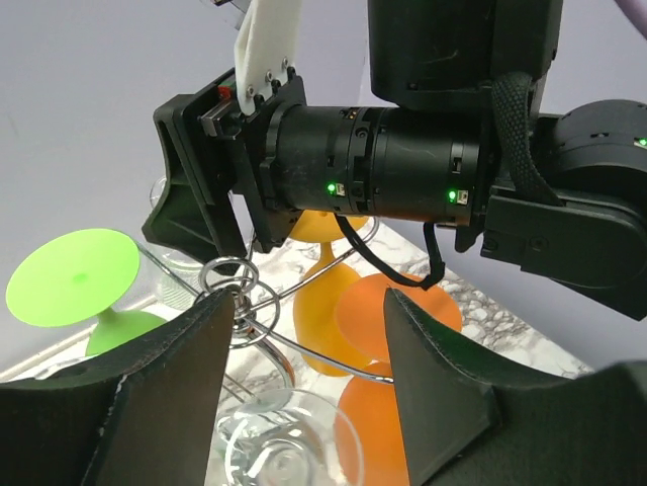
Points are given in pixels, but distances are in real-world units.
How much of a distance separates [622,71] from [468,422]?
553 millimetres

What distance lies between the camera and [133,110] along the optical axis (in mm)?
466

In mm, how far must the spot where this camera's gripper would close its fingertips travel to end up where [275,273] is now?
564

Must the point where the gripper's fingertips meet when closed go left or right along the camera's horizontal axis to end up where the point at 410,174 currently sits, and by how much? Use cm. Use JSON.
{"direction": "right", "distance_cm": 4.4}

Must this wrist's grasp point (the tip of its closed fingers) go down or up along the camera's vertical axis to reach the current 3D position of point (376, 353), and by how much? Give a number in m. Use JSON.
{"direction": "down", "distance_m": 0.039}

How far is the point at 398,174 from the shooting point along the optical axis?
0.178 metres

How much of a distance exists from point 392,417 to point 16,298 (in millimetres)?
257

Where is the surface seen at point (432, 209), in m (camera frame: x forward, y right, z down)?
(0.181, 0.048, -0.018)

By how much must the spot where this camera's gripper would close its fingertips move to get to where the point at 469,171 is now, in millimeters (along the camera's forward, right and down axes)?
(16, 66, -51)

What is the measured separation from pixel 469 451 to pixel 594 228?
104 mm

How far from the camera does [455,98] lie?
153mm

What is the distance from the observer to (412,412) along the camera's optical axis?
0.331ft

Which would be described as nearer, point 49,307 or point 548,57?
point 548,57

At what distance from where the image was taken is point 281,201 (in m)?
0.211

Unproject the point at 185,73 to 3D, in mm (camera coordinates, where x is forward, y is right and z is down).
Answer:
(486, -175, -216)

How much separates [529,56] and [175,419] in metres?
0.157

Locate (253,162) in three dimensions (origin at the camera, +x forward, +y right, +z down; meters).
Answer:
(0.193, -0.036, -0.042)

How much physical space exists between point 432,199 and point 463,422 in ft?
0.413

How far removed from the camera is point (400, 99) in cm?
16.3

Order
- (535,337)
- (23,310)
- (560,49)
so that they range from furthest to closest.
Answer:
(535,337) → (560,49) → (23,310)

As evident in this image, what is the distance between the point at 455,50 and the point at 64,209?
0.491 meters

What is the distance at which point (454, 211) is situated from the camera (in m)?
0.176

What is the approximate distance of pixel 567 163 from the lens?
0.142m

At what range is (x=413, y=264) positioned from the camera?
745mm

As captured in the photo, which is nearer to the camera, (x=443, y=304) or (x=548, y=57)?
(x=548, y=57)

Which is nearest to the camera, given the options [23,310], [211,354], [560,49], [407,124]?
[211,354]
